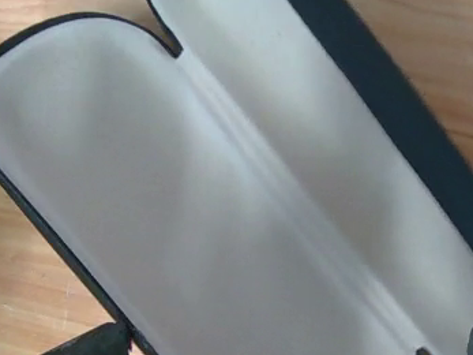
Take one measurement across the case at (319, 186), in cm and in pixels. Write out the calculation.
Real size ≈ 9.7 cm
Opposite edges: (134, 337), (423, 103)
Size in pixels = √((423 − 134)² + (337 − 103)²) = 372 px
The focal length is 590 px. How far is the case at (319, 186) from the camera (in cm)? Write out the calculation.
Distance = focal length × real size ÷ size in pixels = 590 × 9.7 ÷ 372 = 15.4 cm
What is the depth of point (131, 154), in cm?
15.0
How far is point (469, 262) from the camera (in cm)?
16.5
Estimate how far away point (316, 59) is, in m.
0.155
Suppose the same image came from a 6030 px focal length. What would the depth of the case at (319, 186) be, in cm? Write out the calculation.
Distance = focal length × real size ÷ size in pixels = 6030 × 9.7 ÷ 372 = 157.2 cm
